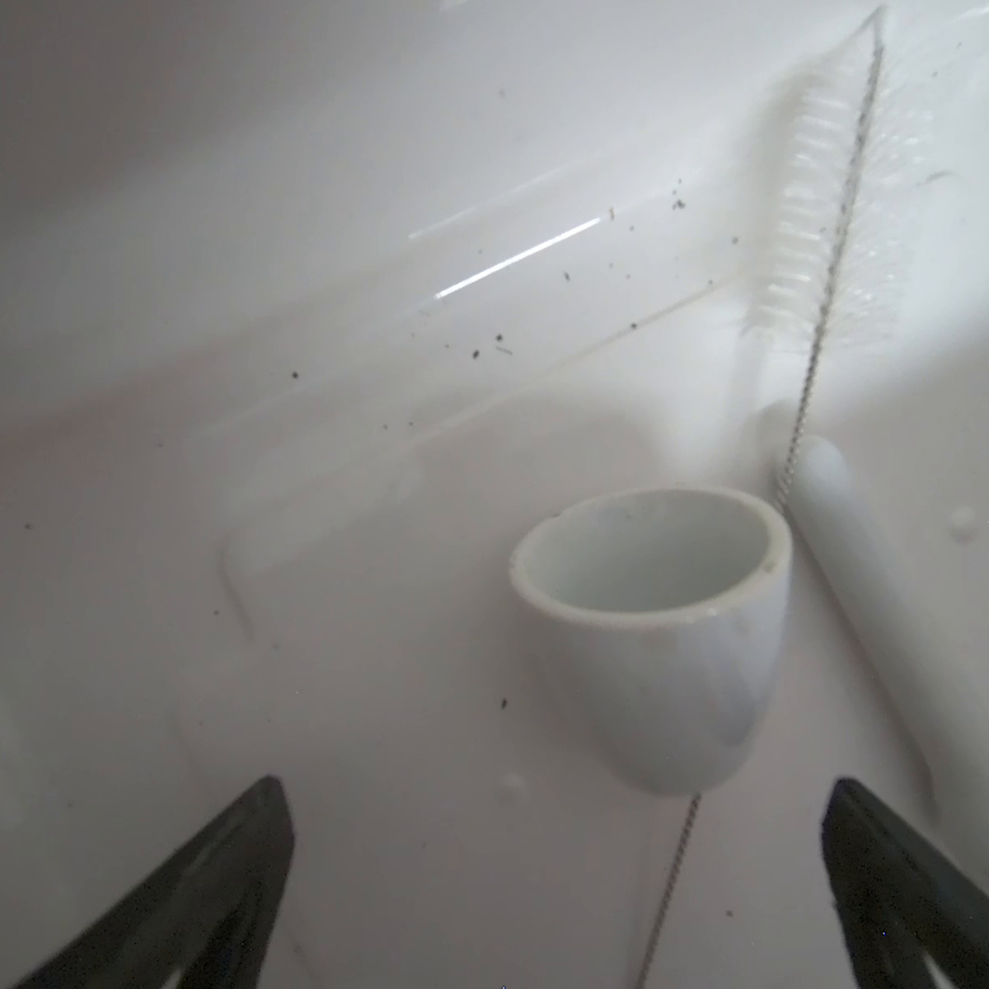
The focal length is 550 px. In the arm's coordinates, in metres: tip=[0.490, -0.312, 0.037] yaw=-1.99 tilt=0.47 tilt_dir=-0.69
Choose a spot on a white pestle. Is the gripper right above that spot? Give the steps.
White pestle: pixel (920, 685)
Where the gripper would land: (538, 776)
Error right in the image ≈ 0.081 m
Error up in the image ≈ 0.012 m
Image right, in the arm's axes = (cos(yaw), sin(yaw)) = (cos(-1.99), sin(-1.99)) = (-0.407, -0.913)
Image up, in the arm's axes = (-sin(yaw), cos(yaw)) = (0.913, -0.407)
Move = error right × image right + error up × image up = 0.081 × (-0.407, -0.913) + 0.012 × (0.913, -0.407) = (-0.022, -0.079) m
Goal = tip + move = (0.490, -0.312) + (-0.022, -0.079) = (0.468, -0.391) m
Length of the move = √((-0.022)² + (-0.079)²) = 0.082 m
Lined up (within 0.02 m)? 0.082 ≥ 0.02, so no
